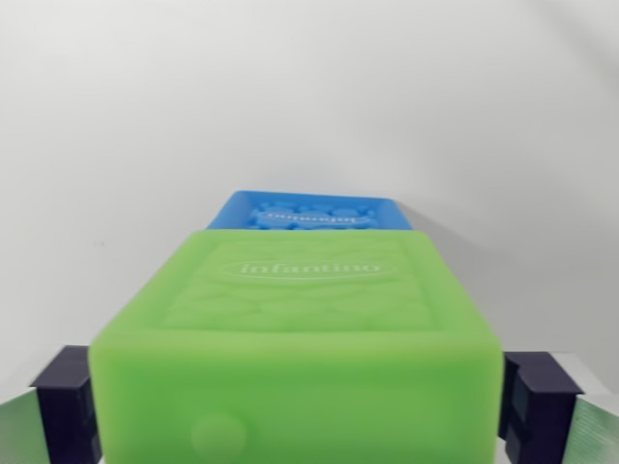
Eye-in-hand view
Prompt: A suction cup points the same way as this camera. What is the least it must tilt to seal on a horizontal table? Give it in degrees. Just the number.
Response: 15

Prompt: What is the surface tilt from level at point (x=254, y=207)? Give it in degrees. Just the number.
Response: 88

